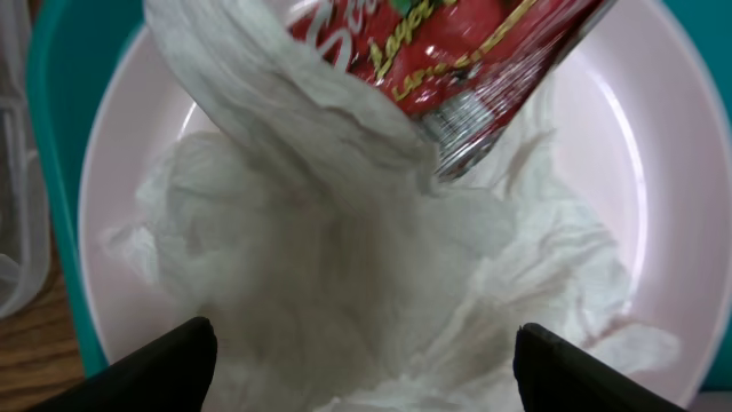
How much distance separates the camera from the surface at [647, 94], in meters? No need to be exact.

approx. 0.12 m

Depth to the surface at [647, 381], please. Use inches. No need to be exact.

approx. 5 in

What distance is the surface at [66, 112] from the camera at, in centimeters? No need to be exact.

approx. 11 cm

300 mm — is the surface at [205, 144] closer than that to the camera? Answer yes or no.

yes

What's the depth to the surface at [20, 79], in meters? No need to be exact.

approx. 0.12 m

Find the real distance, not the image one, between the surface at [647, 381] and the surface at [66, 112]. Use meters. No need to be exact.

approx. 0.21 m

